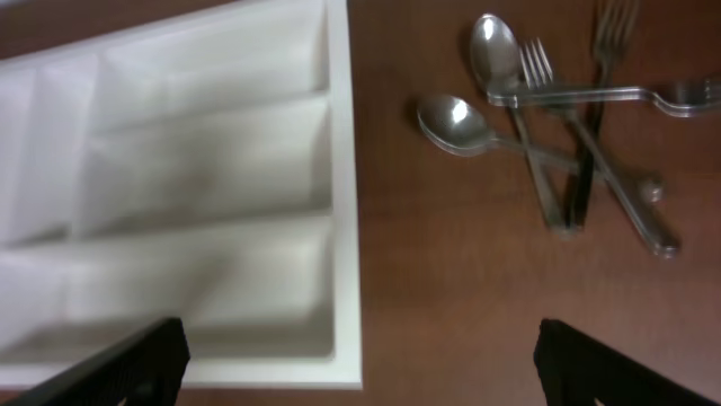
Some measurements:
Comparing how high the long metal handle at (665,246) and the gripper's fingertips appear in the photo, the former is higher.
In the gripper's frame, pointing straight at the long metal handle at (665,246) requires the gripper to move down.
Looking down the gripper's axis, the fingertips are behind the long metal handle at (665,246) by 15.2 centimeters.
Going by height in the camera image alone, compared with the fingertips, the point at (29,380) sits lower.
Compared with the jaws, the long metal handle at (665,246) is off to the right.
